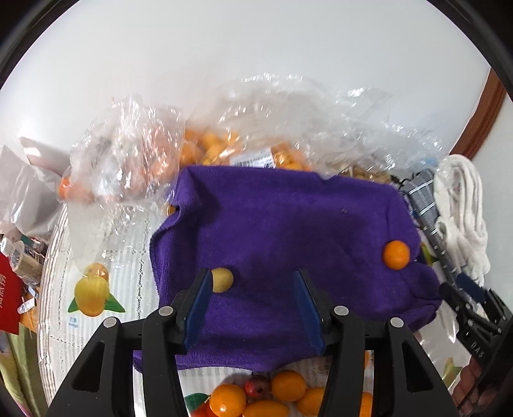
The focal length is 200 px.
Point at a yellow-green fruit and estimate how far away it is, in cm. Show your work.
Position in the image: (223, 277)
Edges: (222, 267), (223, 292)
Size in pixels = √((223 − 222)² + (292 − 267)²) = 25 px
Real size ≈ 2.3 cm
Depth = focal length × real size / size in pixels = 200 × 2.3 / 25 = 18.4 cm
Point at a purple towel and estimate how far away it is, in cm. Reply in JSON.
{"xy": [259, 223], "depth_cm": 23.2}
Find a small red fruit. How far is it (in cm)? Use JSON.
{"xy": [257, 388], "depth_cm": 12.4}
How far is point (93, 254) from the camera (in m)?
0.18
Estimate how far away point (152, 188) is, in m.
0.21
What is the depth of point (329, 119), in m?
0.25
